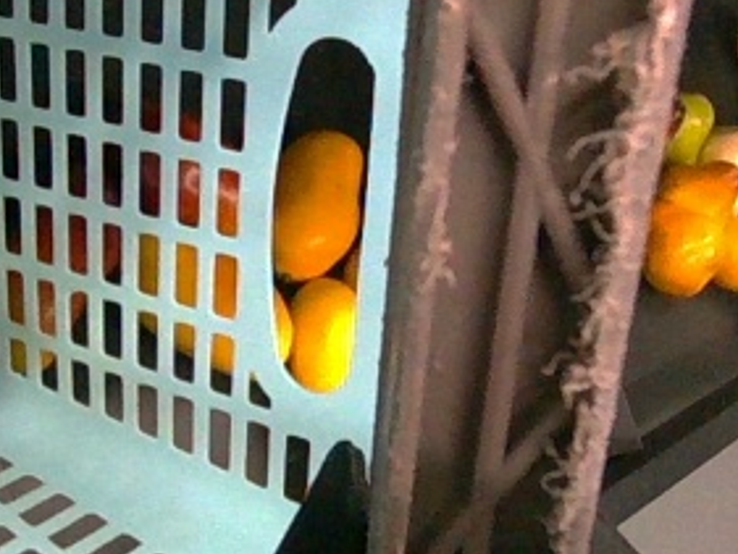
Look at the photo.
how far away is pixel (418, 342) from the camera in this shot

6.6 centimeters

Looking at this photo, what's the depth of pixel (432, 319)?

6.7 centimeters

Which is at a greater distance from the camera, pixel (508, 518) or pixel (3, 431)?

Pixel (3, 431)

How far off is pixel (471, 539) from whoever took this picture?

6.9 centimeters

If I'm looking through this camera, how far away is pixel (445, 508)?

6.9 centimeters

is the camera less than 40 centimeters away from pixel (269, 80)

Yes

